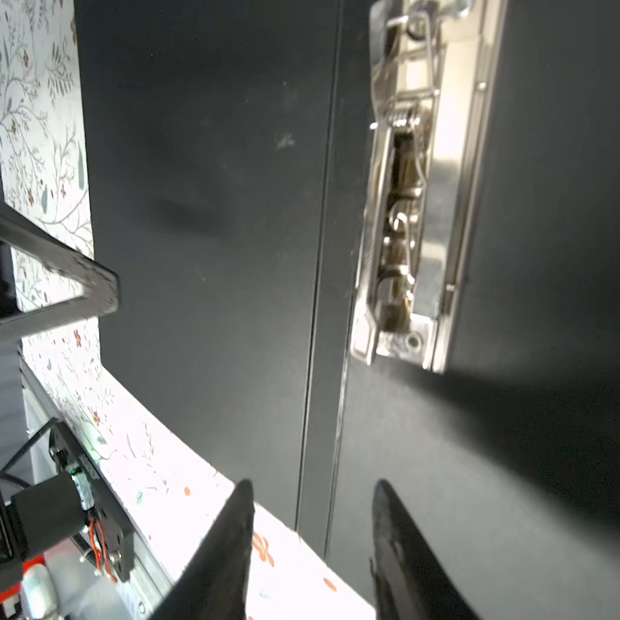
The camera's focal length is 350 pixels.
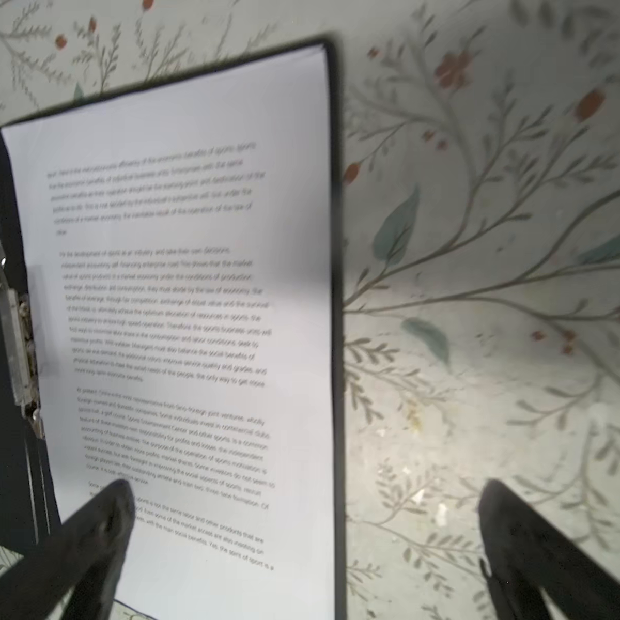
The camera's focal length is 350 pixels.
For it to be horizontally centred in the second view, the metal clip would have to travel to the right.
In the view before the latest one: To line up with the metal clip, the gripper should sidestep right.
